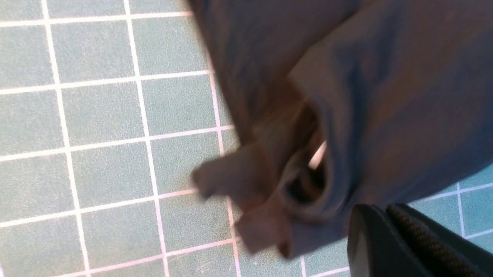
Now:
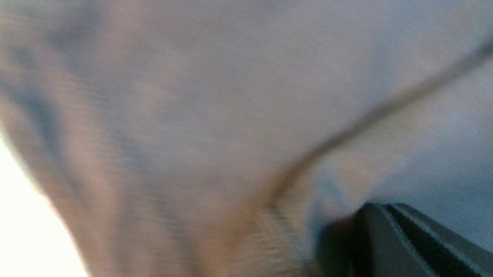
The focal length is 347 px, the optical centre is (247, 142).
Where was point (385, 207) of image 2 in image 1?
on the gripper
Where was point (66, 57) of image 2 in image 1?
out of view
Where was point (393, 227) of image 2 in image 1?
on the gripper
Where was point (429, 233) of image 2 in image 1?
on the gripper
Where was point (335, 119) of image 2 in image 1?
out of view
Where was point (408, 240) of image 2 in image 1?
on the gripper
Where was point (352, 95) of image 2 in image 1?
out of view
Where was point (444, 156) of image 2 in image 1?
out of view
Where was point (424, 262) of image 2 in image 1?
on the gripper
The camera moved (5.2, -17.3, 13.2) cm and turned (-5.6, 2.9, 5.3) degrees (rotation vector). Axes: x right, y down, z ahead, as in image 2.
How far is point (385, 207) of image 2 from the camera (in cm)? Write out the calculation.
In image 1: it moves with the camera, so can't triangulate
Estimated depth ≈ 11.2 cm
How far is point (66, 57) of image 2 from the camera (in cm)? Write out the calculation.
In image 1: out of view, so can't triangulate
Estimated depth ≈ 9.7 cm
